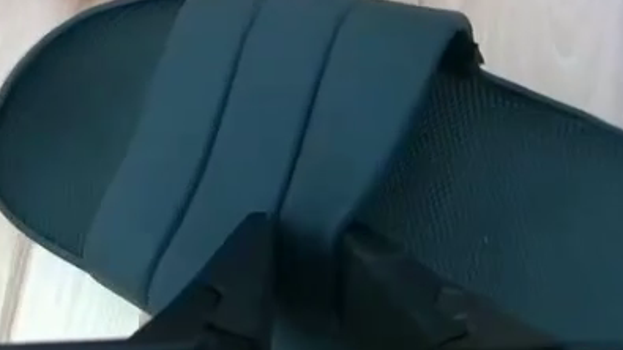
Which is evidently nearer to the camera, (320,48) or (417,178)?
(320,48)

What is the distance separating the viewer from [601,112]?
16.5 cm

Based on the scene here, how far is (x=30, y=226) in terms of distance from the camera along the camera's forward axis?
0.133 metres

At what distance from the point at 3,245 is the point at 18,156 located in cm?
4.4

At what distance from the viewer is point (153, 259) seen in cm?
10.9

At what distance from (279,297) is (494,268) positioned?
0.058m

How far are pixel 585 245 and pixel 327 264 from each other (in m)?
0.073

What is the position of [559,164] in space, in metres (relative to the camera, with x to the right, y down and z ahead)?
(0.062, -0.003, 0.136)

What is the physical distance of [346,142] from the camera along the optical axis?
0.102 meters

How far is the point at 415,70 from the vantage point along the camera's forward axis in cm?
10.4

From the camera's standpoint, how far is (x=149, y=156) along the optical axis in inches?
4.43

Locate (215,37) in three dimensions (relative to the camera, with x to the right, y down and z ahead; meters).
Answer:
(-0.022, -0.031, 0.113)

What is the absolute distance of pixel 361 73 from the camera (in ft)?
0.344

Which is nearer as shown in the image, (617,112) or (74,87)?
(74,87)

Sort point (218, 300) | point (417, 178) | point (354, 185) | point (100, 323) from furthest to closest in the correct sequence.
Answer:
point (100, 323)
point (417, 178)
point (354, 185)
point (218, 300)

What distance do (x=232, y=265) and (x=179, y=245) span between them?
3.2 centimetres

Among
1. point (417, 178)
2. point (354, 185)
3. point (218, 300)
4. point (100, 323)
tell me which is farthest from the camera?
point (100, 323)

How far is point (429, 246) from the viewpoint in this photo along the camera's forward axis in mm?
129

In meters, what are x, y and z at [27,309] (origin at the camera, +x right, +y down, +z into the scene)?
(-0.093, 0.045, 0.161)

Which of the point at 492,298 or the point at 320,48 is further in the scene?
the point at 492,298

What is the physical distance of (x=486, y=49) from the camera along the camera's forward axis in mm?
168

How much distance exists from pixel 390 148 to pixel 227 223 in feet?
0.118

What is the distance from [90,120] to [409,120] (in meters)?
0.088
